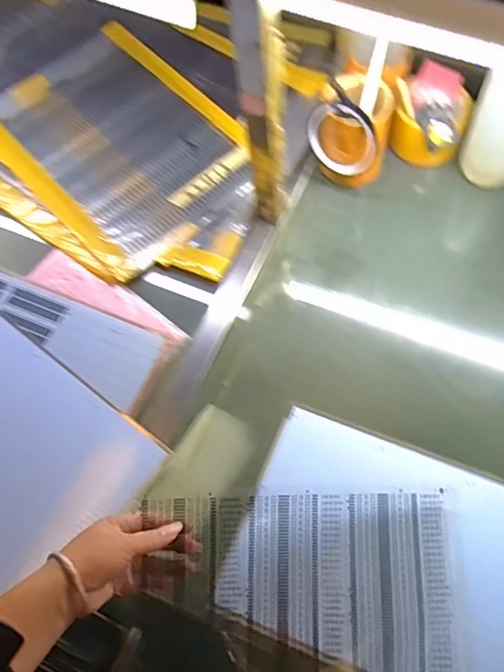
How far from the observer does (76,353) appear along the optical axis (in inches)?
25.28

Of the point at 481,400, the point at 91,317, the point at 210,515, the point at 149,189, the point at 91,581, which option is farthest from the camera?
the point at 149,189

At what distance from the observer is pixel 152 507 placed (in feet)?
1.65

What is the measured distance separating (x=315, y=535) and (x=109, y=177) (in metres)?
0.54

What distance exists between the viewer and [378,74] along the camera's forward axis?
66.0 cm

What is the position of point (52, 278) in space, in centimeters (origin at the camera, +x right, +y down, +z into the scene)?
(-24.4, -6.7, 68.6)

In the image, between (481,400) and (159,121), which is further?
(159,121)

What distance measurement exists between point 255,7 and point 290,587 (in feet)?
1.71

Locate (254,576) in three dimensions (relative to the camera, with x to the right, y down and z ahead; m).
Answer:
(0.003, 0.245, 0.509)

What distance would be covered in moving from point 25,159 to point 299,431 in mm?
517

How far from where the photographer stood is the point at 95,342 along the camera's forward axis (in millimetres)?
646

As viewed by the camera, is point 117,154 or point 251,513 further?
point 117,154

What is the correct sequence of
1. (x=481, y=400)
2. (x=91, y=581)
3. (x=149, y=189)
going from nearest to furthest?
(x=91, y=581) → (x=481, y=400) → (x=149, y=189)

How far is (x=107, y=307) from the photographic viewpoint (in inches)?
26.22

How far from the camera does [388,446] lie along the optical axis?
57.3 cm

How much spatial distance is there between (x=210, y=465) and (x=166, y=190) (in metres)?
0.38

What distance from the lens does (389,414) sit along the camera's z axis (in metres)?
0.61

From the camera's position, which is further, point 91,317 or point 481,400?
point 91,317

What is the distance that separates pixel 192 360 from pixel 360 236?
0.996ft

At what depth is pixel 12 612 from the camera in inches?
15.65

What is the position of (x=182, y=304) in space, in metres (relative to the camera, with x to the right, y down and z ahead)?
(-0.083, -0.036, 0.658)

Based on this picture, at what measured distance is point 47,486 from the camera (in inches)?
30.84

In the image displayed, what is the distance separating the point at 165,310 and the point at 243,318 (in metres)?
0.10
